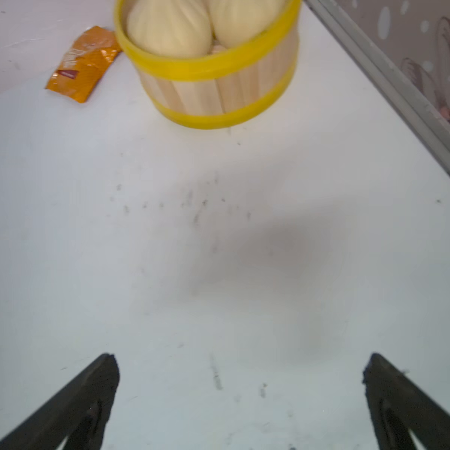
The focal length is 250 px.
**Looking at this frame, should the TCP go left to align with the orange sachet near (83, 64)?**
Yes

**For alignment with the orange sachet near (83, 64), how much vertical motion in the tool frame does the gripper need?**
Up 11.0 cm

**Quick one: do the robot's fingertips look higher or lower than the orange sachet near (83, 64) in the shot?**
Lower

